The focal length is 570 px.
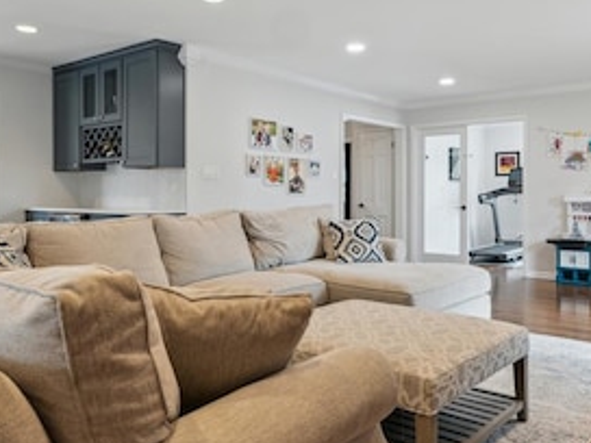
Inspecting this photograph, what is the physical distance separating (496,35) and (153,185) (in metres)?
3.29

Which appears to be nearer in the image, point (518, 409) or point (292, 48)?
point (518, 409)

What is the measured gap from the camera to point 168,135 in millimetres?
4858

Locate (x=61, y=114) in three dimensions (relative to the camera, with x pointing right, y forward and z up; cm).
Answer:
(-237, 567, 110)

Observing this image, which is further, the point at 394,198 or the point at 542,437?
the point at 394,198

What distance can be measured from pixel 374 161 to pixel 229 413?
7.49 metres

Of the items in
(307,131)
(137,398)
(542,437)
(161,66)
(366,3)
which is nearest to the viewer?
(137,398)

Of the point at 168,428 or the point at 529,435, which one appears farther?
the point at 529,435

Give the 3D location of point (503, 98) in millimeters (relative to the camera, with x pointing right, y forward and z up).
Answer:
(2604, 7119, 1555)

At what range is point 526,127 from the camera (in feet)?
22.8

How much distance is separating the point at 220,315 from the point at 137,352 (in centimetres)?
26

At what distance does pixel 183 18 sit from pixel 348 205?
198 inches

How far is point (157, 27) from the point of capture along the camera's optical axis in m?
4.34

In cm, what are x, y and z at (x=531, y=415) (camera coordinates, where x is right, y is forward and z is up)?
(109, 267, -90)

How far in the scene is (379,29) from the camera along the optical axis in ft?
14.4

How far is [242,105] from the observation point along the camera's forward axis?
5.50m

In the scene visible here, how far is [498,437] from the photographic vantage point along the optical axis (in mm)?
2440

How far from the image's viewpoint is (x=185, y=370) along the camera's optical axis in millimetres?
1164

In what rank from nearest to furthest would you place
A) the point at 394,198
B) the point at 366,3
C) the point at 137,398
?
the point at 137,398, the point at 366,3, the point at 394,198

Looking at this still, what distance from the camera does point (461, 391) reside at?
6.68 ft

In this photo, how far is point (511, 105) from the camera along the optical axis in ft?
23.2

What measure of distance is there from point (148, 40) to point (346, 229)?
2.30 meters

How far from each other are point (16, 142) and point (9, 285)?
516 centimetres
